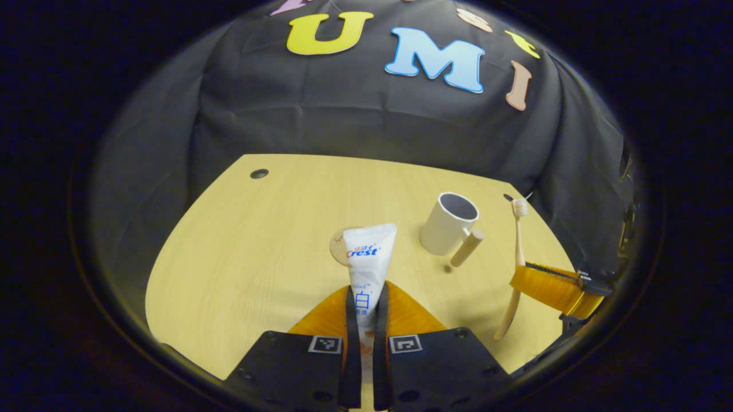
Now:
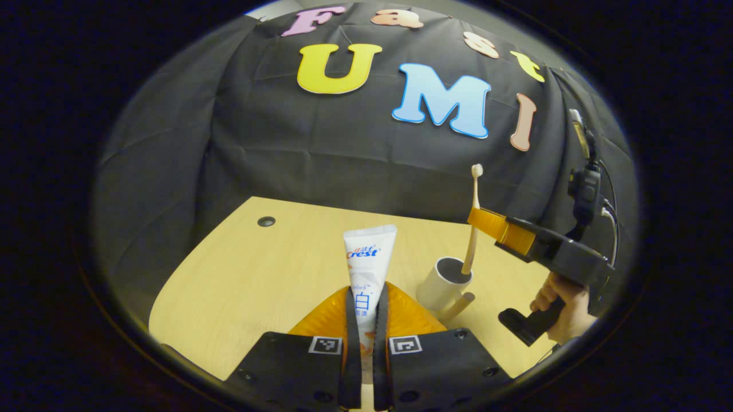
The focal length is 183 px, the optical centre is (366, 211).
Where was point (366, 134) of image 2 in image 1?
[359, 85]
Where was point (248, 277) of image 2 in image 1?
[243, 228]
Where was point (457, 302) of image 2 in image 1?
[465, 243]
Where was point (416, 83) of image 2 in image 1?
[409, 43]
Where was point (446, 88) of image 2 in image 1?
[440, 48]
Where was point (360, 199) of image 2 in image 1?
[355, 149]
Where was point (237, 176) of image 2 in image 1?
[228, 137]
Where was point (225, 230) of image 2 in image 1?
[219, 188]
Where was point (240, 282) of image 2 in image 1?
[234, 235]
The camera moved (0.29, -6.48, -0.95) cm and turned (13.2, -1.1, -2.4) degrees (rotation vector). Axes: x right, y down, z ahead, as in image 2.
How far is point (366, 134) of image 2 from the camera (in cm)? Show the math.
Match in image 1: (359, 85)
Lens distortion: too large to triangulate
Estimated depth ≈ 68.7 cm
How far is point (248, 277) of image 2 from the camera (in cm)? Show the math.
Match in image 1: (243, 228)
Lens distortion: too large to triangulate
Estimated depth ≈ 33.5 cm
